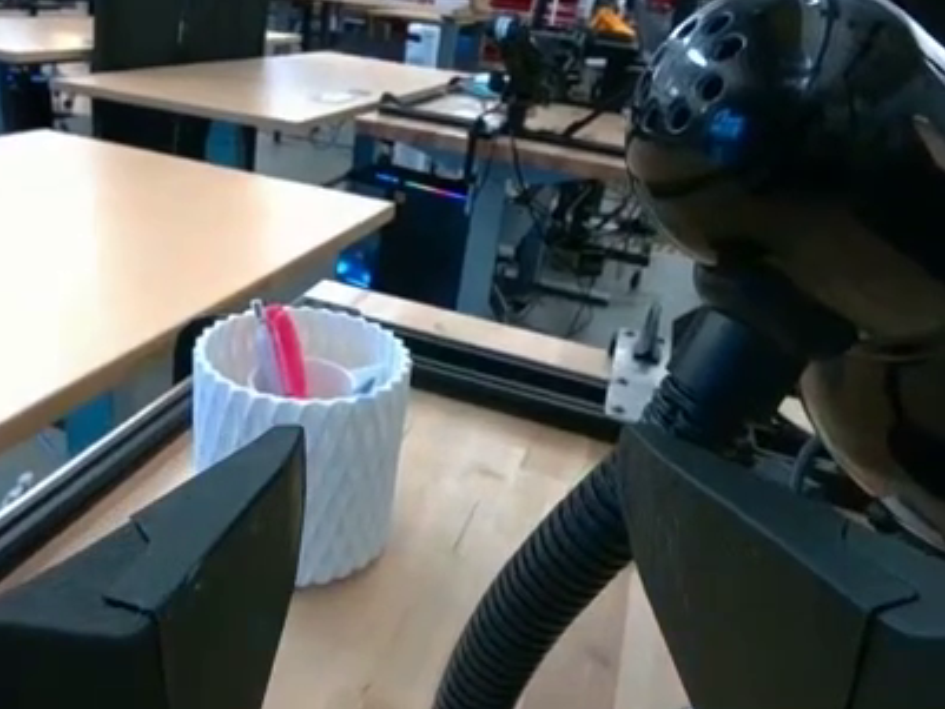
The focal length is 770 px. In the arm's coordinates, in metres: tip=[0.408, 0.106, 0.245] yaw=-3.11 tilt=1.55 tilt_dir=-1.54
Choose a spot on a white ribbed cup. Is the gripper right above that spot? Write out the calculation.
White ribbed cup: pixel (354, 425)
Spot straight below the gripper: below the picture
Gap right in the picture ≈ -0.021 m
Gap up in the picture ≈ 0.236 m
Picture right, in the arm's axes = (cos(yaw), sin(yaw)) = (cos(-3.11), sin(-3.11)) = (-1.000, -0.032)
Picture up, in the arm's axes = (-sin(yaw), cos(yaw)) = (0.032, -1.000)
Move = gap right × picture right + gap up × picture up = -0.021 × (-1.000, -0.032) + 0.236 × (0.032, -1.000) = (0.029, -0.235) m
Target = tip + move = (0.408, 0.106) + (0.029, -0.235) = (0.437, -0.129) m
Distance to move = √(0.029² + (-0.235)²) = 0.237 m
Lined up (within 0.02 m)? 0.237 ≥ 0.02, so no
